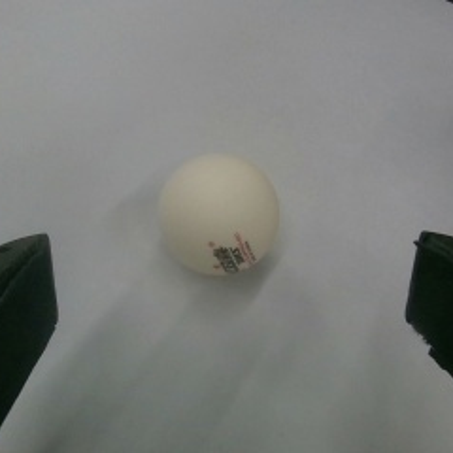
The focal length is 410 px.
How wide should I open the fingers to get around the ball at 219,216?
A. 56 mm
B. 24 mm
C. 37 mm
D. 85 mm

C

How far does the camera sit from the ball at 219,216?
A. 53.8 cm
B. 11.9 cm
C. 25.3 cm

B

